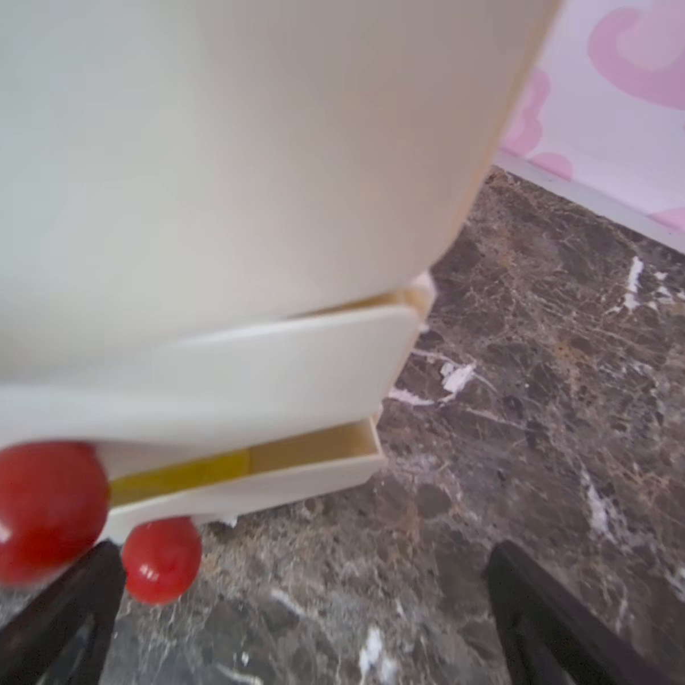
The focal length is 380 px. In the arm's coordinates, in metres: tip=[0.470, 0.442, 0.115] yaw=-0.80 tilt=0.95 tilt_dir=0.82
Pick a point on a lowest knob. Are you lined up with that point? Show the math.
Lowest knob: at (163, 560)
Where the gripper would land if lowered vertically: (316, 561)
Offset right in the image ≈ -0.054 m
Offset up in the image ≈ 0.001 m
Image right, in the arm's axes = (cos(yaw), sin(yaw)) = (cos(-0.80), sin(-0.80)) = (0.697, -0.717)
Image up, in the arm's axes = (-sin(yaw), cos(yaw)) = (0.717, 0.697)
Move = offset right × image right + offset up × image up = -0.054 × (0.697, -0.717) + 0.001 × (0.717, 0.697) = (-0.037, 0.039) m
Target = tip + move = (0.470, 0.442) + (-0.037, 0.039) = (0.433, 0.481) m
Distance to move = √((-0.037)² + 0.039²) = 0.054 m
Lined up (within 0.02 m)? 0.054 ≥ 0.02, so no
